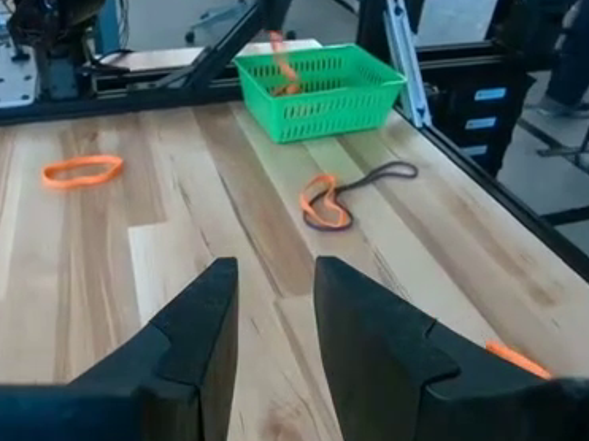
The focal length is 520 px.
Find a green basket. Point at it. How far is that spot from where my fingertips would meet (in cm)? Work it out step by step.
Where the fingertips would meet: at (282, 282), depth ≈ 11.0 cm
Green basket: at (346, 67), depth ≈ 60.2 cm
Ahead = object depth − fingertip depth = 60.2 − 11.0 = 49.2 cm
Right of the fingertips ≈ 12.1 cm
Down from the fingertips ≈ -16.6 cm
Straight-line distance = √(ahead² + right² + down²) = √(49.2² + 12.1² + (-16.6)²) = 53.3 cm
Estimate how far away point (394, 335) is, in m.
0.070
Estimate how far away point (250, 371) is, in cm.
30.4
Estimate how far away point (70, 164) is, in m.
0.481
